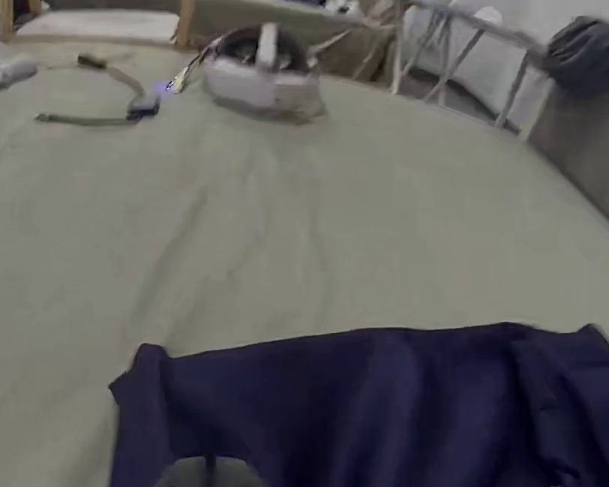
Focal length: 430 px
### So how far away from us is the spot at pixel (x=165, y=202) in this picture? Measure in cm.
39.1

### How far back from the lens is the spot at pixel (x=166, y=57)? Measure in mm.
787

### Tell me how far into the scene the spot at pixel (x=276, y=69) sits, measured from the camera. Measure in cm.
61.7

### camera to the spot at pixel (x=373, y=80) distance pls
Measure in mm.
2049

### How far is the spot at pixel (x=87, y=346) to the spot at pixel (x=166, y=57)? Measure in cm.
71.6

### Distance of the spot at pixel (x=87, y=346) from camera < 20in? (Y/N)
Y.

